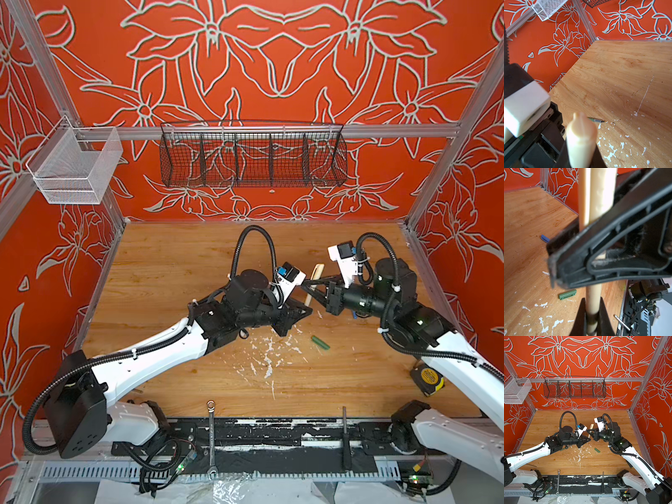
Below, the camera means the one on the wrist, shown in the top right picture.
Input: what in-plane offset gets the end effector aligned with the white paint flecks at [610, 153] in the wrist cam view
No need to be exact.
Output: Right by 10 cm; down by 26 cm.
Input: State the lateral offset of the thin green pen at [595, 119] with respect to the gripper tips. No need to be exact.
Output: Right by 7 cm.
Input: Compute the distance along the gripper's forward axis from the finger tips to the white paint flecks at [610, 153]. No need to be exact.
Output: Roughly 11 cm.
